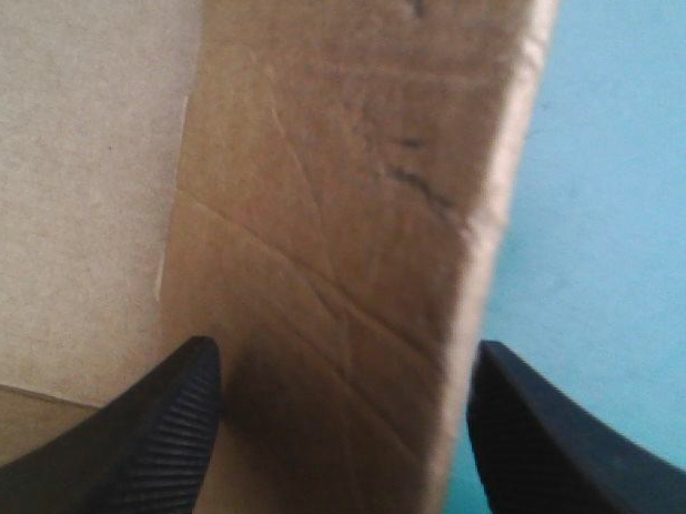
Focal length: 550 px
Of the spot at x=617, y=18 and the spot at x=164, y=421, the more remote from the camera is the spot at x=617, y=18.
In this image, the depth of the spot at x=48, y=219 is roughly 18.2 cm.
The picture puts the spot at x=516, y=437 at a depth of 9.6 cm.
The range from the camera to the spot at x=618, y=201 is 17.8 cm.
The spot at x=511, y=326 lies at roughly 18.8 cm from the camera.
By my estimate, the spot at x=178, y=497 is 9.8 cm from the camera.
